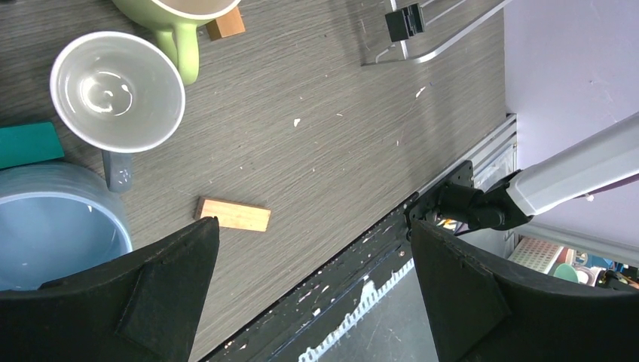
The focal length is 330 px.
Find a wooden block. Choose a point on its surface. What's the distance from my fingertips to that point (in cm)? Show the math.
Where the fingertips would meet: at (313, 222), depth ≈ 14.9 cm
Wooden block: at (234, 215), depth ≈ 32.9 cm
Ahead = object depth - fingertip depth = 32.9 - 14.9 = 18.0 cm
Right of the fingertips ≈ -8.3 cm
Down from the fingertips ≈ 1.5 cm
Total distance = sqrt(ahead^2 + right^2 + down^2) = sqrt(18.0^2 + (-8.3)^2 + 1.5^2) = 19.9 cm
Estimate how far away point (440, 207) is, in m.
0.564
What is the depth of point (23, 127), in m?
0.211
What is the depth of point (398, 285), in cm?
56.0
